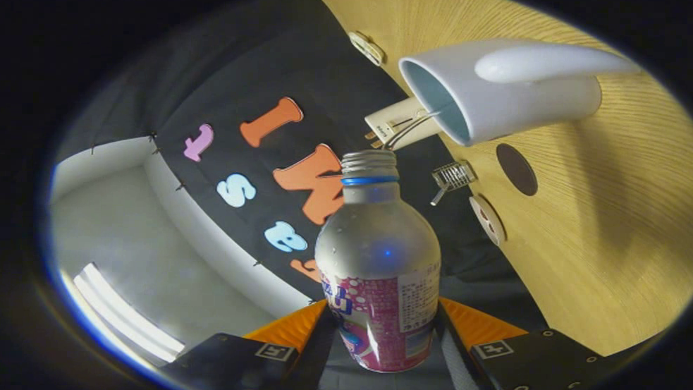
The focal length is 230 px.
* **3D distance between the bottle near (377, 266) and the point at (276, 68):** 38.5 in
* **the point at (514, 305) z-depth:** 32.9 in
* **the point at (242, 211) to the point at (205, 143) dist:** 18.0 in
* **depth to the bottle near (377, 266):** 3.5 in
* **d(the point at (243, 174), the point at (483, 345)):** 44.7 in
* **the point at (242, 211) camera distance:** 45.3 in
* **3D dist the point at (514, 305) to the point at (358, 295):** 50.9 in
